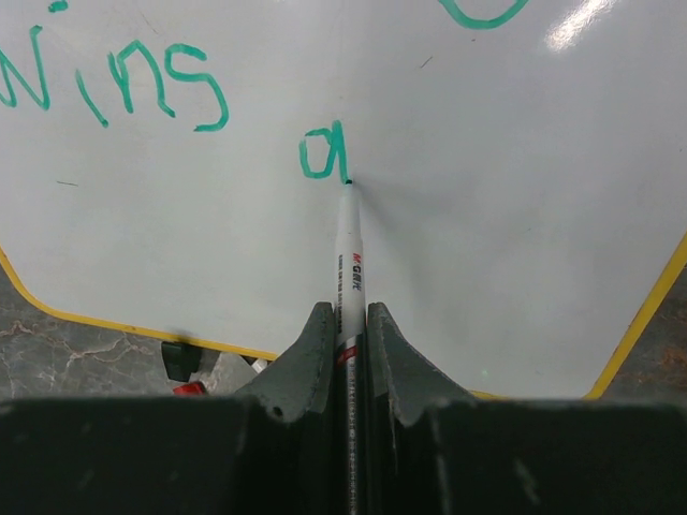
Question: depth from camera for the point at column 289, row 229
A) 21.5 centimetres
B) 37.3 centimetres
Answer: A) 21.5 centimetres

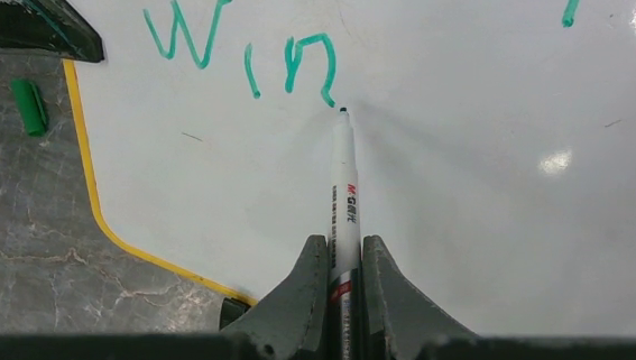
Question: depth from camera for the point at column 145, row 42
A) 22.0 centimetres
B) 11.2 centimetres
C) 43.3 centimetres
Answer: A) 22.0 centimetres

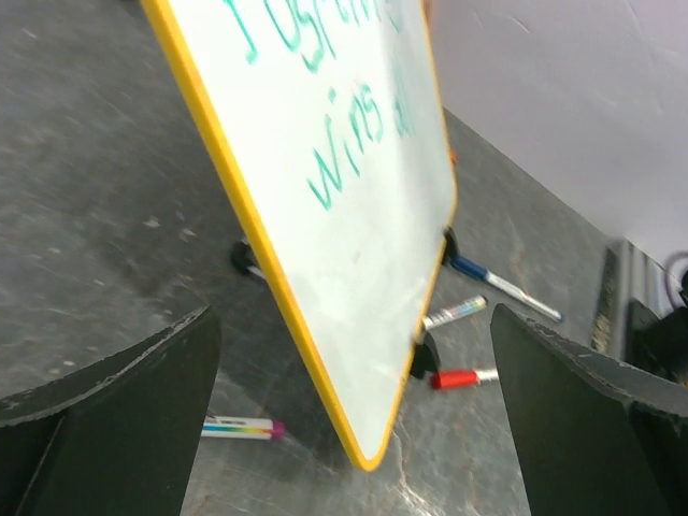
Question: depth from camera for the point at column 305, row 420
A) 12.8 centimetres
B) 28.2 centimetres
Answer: B) 28.2 centimetres

